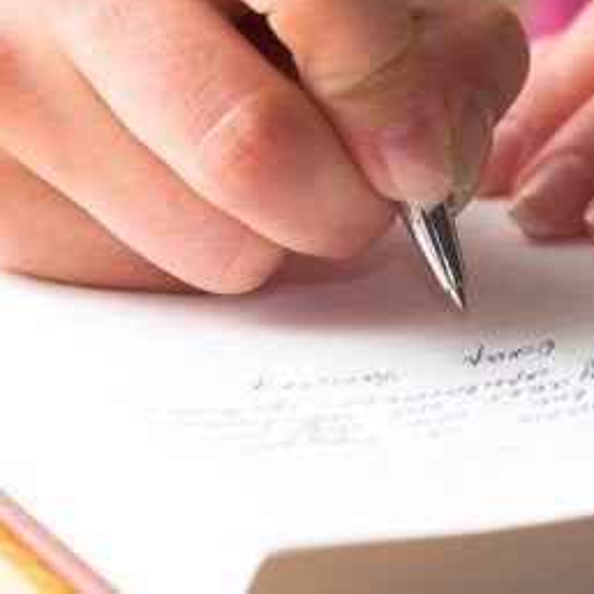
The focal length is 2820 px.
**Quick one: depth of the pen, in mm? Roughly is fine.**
467 millimeters

